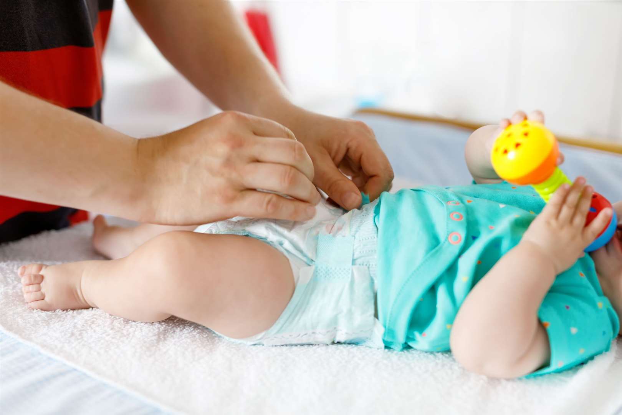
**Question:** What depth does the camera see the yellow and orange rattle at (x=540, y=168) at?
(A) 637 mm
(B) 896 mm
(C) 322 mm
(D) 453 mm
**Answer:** A

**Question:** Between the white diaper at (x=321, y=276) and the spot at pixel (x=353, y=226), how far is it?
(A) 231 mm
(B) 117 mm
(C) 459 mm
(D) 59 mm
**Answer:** D

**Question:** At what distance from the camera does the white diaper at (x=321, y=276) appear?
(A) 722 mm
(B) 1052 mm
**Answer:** A

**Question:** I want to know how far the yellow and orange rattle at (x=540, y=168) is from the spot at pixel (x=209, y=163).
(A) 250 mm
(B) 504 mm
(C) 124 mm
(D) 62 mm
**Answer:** A

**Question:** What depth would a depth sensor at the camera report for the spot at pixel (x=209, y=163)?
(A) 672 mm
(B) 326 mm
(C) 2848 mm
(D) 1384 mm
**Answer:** A

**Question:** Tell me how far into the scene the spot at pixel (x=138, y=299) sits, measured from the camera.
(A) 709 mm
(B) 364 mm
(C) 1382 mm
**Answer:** A

